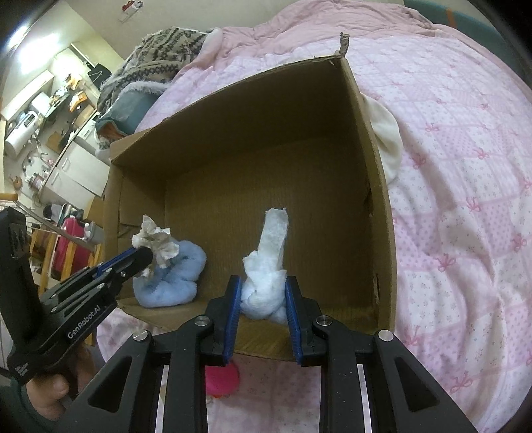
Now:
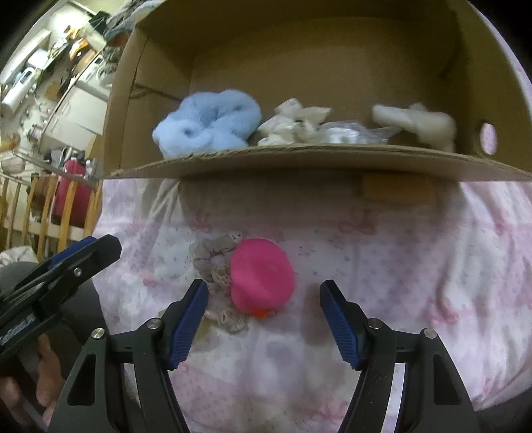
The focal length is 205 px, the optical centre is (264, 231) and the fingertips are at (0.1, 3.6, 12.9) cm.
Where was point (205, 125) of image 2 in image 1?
[161, 277]
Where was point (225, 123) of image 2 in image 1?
[176, 273]
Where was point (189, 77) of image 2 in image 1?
[160, 205]
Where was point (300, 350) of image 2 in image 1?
[244, 418]
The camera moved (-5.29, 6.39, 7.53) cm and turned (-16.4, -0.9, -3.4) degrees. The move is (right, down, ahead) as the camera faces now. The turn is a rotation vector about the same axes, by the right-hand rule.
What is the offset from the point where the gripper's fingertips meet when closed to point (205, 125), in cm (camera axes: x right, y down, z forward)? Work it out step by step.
In image 1: (161, 277)
Lens distortion: too large to triangulate
Estimated depth ≈ 14.0 cm
Right of the camera ≈ -4.6 cm
Down from the camera ≈ -8.2 cm
Offset = (right, down, depth) − fingertips = (-4.6, -8.2, 14.0) − (0.1, 3.6, 12.9) = (-4.7, -11.8, 1.1) cm
Between the fingers? no
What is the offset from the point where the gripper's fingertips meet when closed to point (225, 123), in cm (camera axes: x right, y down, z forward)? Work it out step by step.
In image 1: (176, 273)
Lens distortion: too large to triangulate
Estimated depth ≈ 14.5 cm
Right of the camera ≈ -3.0 cm
Down from the camera ≈ -8.5 cm
Offset = (right, down, depth) − fingertips = (-3.0, -8.5, 14.5) − (0.1, 3.6, 12.9) = (-3.1, -12.1, 1.6) cm
Between the fingers? no
